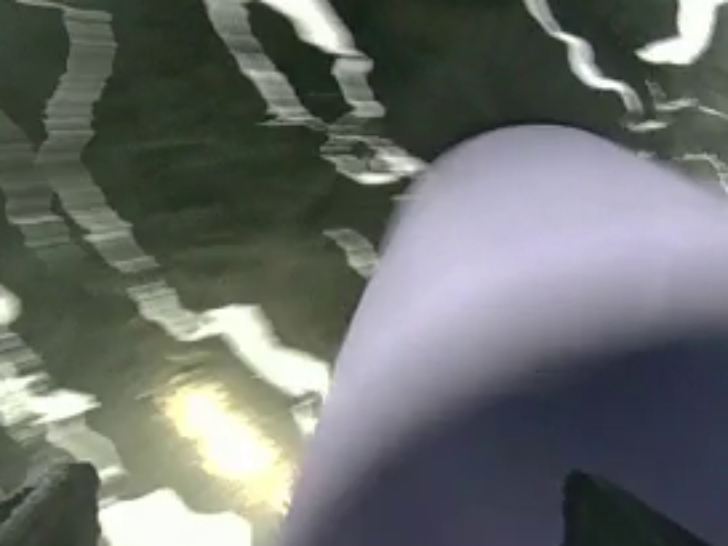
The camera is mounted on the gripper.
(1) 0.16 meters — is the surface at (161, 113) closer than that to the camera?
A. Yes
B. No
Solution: B
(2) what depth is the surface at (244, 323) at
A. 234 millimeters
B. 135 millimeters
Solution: A
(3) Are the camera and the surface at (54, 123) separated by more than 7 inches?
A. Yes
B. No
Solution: A
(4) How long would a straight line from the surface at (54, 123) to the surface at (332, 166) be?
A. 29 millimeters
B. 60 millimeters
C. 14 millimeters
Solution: B
